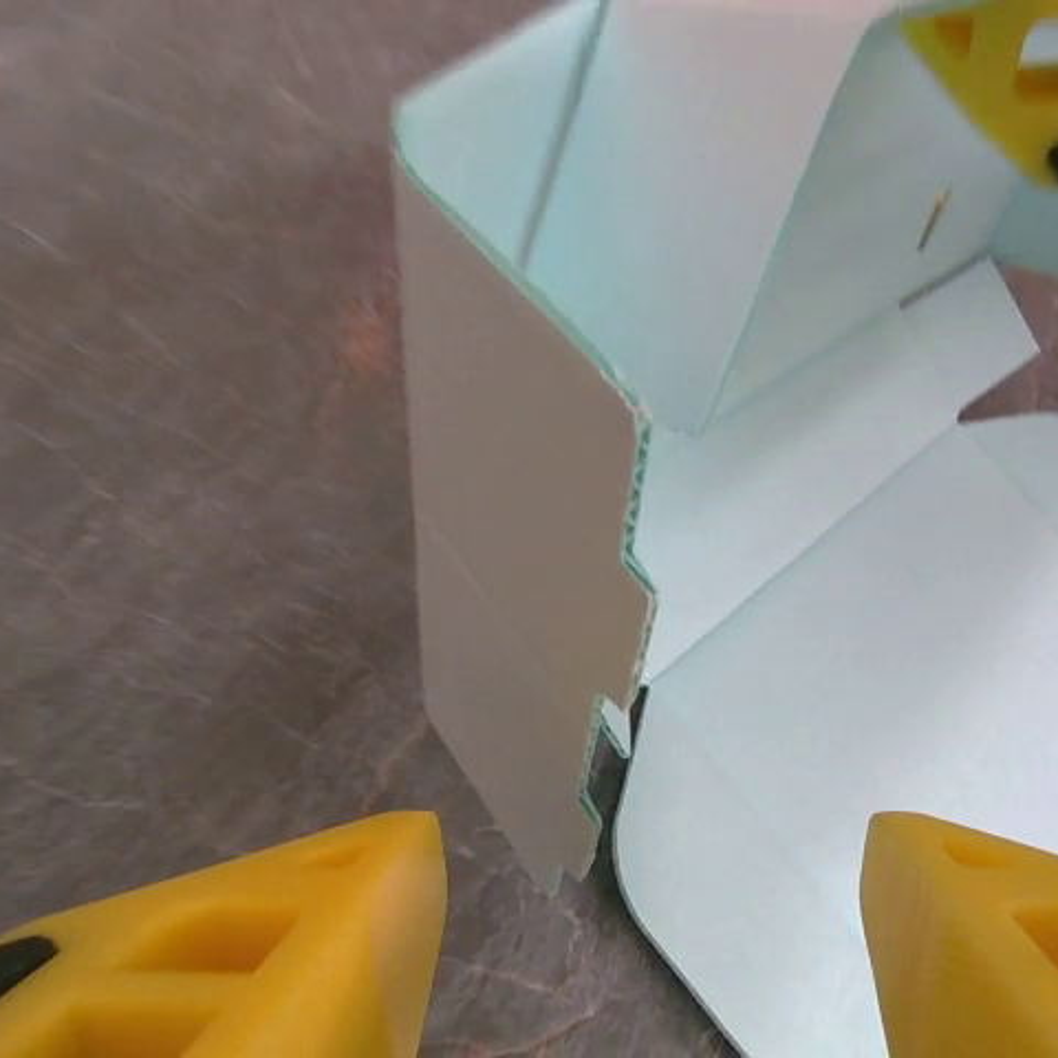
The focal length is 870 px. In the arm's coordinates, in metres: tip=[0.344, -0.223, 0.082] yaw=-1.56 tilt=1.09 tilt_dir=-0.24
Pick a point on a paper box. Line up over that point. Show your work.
Paper box: pixel (704, 486)
Where the gripper would land: (481, 939)
Gap right in the image: about 0.045 m
Gap up in the image: about 0.107 m
Image right, in the arm's axes = (cos(yaw), sin(yaw)) = (cos(-1.56), sin(-1.56)) = (0.011, -1.000)
Image up, in the arm's axes = (-sin(yaw), cos(yaw)) = (1.000, 0.011)
Move = gap right * image right + gap up * image up = 0.045 * (0.011, -1.000) + 0.107 * (1.000, 0.011) = (0.107, -0.044) m
New position = tip + move = (0.344, -0.223) + (0.107, -0.044) = (0.451, -0.267) m
Distance to move = sqrt(0.107^2 + (-0.044)^2) = 0.116 m
Lined up before the move (within 0.02 m)? 0.116 >= 0.02, so no
